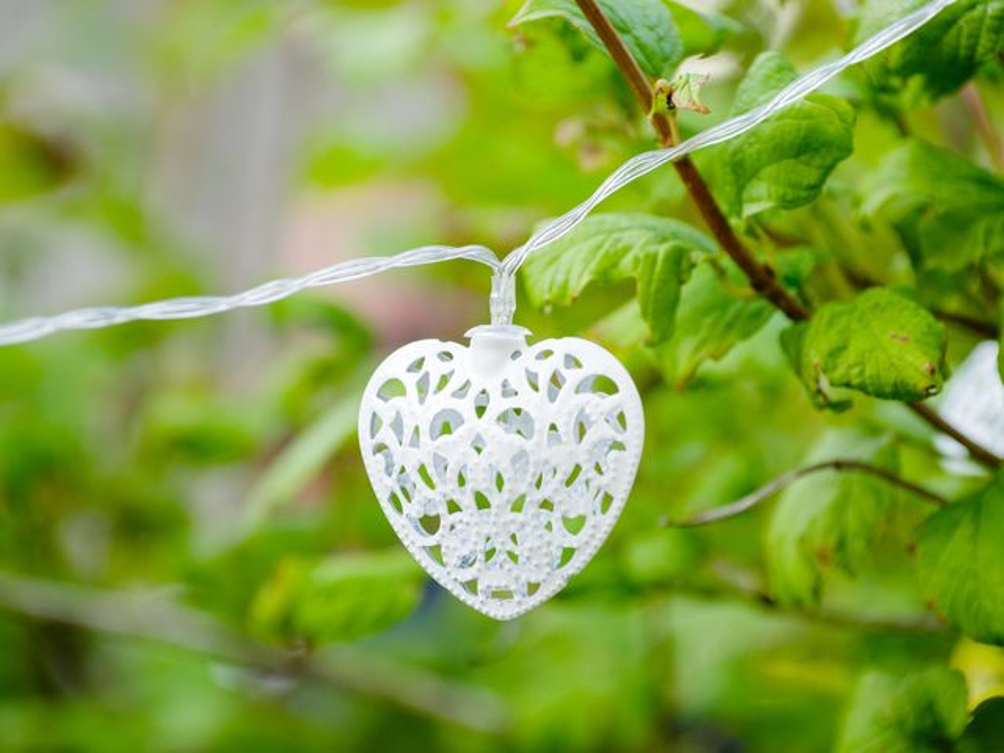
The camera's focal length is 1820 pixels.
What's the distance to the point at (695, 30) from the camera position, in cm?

Looks like 30.3 cm.

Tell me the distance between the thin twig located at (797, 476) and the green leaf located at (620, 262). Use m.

Roughly 0.059 m.

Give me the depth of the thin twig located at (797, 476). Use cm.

30.6 cm from the camera.

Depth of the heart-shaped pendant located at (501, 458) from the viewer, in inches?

The heart-shaped pendant located at (501, 458) sits about 10.6 in away.

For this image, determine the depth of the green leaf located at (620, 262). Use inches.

Close to 10.6 in.

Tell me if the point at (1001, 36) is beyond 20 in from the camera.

no

